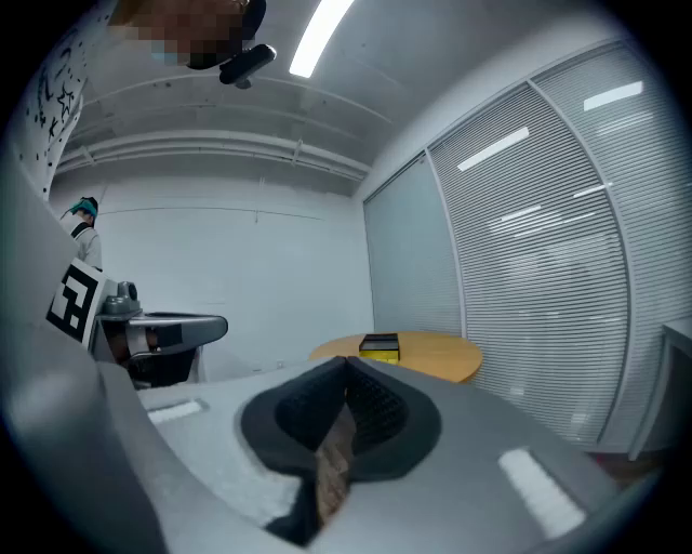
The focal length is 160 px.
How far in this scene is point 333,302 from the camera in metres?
2.122

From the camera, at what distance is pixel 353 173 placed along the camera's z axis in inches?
86.42

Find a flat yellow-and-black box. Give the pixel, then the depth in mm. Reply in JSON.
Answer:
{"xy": [378, 347], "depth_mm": 814}

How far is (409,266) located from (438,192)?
29.66 inches

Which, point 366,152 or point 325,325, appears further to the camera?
point 366,152

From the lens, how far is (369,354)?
786mm

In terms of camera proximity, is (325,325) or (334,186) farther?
(334,186)

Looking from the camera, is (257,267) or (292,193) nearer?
(257,267)

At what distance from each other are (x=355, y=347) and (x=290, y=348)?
3.605 ft

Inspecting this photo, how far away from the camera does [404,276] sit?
1.615 meters

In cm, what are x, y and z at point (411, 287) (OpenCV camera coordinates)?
(63.3, 10.3, 153.1)

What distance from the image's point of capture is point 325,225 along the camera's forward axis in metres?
2.298

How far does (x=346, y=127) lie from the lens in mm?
2041

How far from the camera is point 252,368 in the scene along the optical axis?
4.996ft

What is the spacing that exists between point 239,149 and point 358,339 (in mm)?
2451

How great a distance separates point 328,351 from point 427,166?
1.831 metres

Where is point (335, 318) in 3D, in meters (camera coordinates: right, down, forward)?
(-0.143, 0.548, 2.091)

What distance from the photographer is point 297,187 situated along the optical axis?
2.207 m
